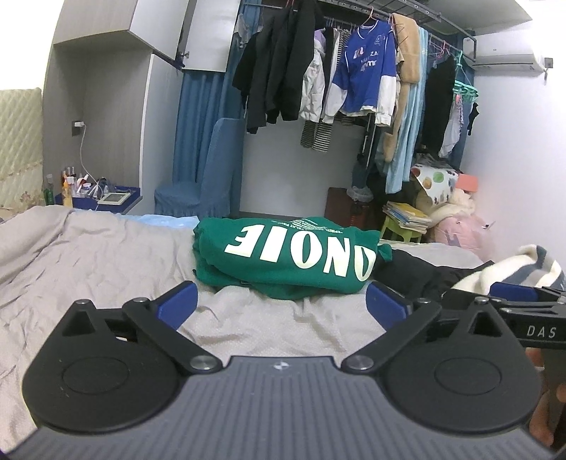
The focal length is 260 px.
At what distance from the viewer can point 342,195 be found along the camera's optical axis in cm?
223.1

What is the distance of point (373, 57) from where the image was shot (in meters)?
1.22

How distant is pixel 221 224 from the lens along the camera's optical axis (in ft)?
1.92

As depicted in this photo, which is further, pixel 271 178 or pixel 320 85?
pixel 271 178

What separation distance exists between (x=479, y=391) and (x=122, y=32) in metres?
1.32

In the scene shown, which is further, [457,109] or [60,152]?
[457,109]

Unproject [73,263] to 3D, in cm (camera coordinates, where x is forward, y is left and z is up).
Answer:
(53.8, 55.2, -10.9)

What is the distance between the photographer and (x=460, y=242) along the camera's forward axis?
150.7 centimetres

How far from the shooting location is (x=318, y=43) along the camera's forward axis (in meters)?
1.45

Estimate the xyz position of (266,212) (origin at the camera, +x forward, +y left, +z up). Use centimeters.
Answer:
(252.5, 14.3, 9.3)

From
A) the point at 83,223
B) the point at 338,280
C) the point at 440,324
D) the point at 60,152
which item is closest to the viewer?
the point at 440,324

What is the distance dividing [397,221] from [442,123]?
739mm

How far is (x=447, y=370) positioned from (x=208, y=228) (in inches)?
21.52

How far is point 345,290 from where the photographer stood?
1.839ft

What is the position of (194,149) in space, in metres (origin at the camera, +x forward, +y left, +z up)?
(2.072, 0.725, 0.610)

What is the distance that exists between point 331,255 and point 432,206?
1404 mm

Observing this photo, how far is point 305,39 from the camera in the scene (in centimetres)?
106.2

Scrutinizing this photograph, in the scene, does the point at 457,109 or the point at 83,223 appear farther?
the point at 457,109

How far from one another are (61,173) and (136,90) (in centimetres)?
61.2

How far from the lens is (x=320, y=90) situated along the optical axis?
1540mm

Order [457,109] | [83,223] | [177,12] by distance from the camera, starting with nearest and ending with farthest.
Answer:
[83,223], [177,12], [457,109]

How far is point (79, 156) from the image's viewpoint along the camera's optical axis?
117.7 centimetres

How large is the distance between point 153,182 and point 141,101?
56.7cm
